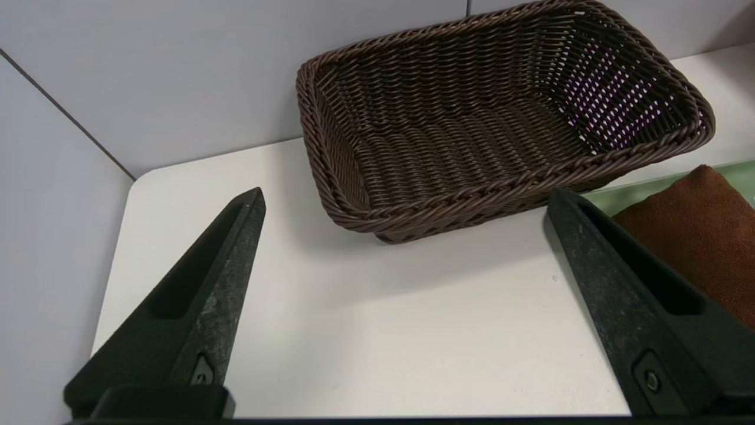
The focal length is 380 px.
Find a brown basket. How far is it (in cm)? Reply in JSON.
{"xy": [489, 118], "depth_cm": 41.5}
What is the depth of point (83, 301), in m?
0.349
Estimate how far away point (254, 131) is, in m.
0.429
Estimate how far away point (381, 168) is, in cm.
39.3
